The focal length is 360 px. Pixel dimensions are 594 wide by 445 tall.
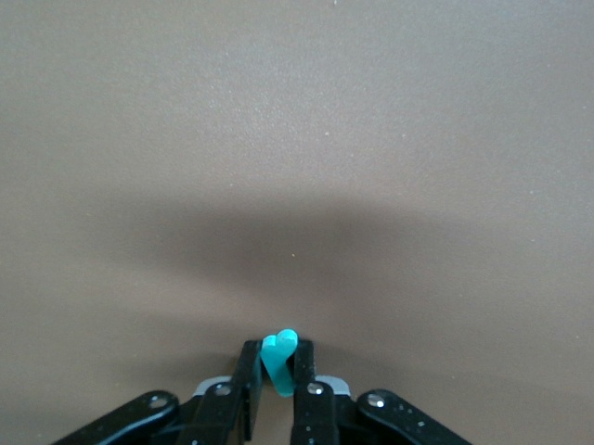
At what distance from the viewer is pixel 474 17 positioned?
13.7cm

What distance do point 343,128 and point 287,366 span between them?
10.0 cm

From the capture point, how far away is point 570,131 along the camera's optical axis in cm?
14.4

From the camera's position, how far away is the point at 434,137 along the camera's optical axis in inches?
5.65

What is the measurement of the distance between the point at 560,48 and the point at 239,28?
12.4 cm

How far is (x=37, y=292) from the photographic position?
5.92 inches

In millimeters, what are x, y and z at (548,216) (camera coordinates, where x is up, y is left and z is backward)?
(4, -104, -149)

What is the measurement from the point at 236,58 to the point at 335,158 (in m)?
0.054

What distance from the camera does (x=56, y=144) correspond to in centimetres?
14.1

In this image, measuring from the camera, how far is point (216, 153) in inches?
5.63

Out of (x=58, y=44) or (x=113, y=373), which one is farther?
(x=113, y=373)

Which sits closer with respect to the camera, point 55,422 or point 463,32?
point 463,32

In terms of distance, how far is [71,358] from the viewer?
0.508 feet

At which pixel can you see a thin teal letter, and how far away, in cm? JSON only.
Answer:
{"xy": [278, 360], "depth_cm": 14.9}

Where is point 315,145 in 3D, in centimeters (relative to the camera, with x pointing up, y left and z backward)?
(3.2, -0.6, -14.3)

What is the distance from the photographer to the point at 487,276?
0.500 ft

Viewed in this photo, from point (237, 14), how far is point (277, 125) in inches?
1.73
